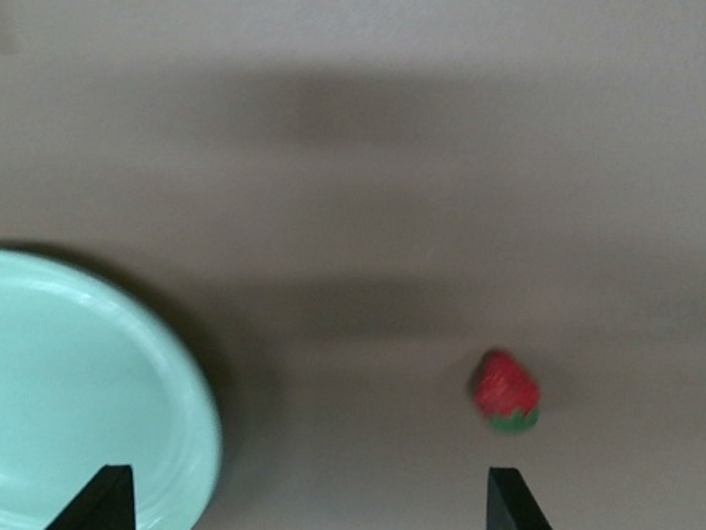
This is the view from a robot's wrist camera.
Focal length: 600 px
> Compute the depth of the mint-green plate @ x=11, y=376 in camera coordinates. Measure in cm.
30.2 cm
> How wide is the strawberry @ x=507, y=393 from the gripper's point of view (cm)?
3.9 cm
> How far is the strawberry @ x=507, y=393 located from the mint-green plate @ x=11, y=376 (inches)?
9.9 in
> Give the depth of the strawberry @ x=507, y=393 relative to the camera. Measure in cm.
29.6 cm
